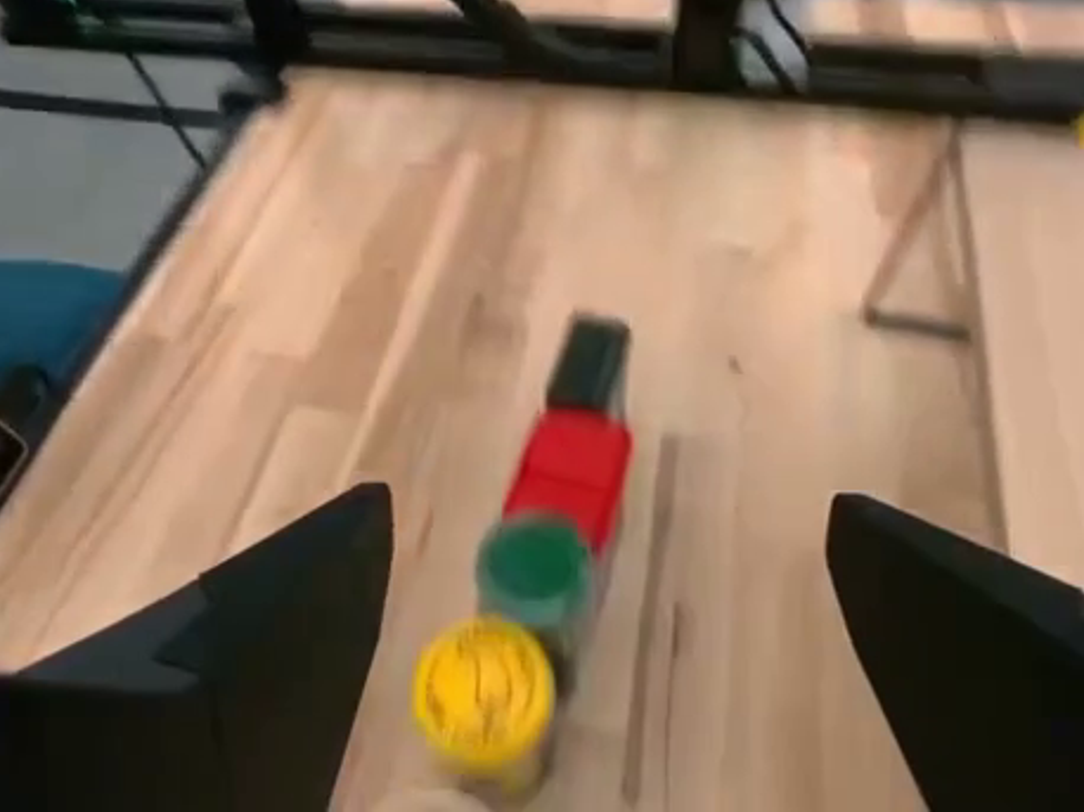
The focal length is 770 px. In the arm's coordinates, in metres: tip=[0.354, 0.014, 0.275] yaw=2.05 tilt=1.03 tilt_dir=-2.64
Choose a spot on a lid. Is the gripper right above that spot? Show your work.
Lid: pixel (484, 680)
Where the gripper would land: below the image
Gap right in the image ≈ -0.038 m
Gap up in the image ≈ 0.032 m
Image right, in the arm's axes = (cos(yaw), sin(yaw)) = (cos(2.05), sin(2.05)) = (-0.461, 0.887)
Image up, in the arm's axes = (-sin(yaw), cos(yaw)) = (-0.887, -0.461)
Move = gap right * image right + gap up * image up = -0.038 * (-0.461, 0.887) + 0.032 * (-0.887, -0.461) = (-0.011, -0.048) m
New position = tip + move = (0.354, 0.014) + (-0.011, -0.048) = (0.343, -0.034) m
Distance to move = sqrt((-0.011)^2 + (-0.048)^2) = 0.049 m
Lined up (within 0.02 m)? 0.049 >= 0.02, so no
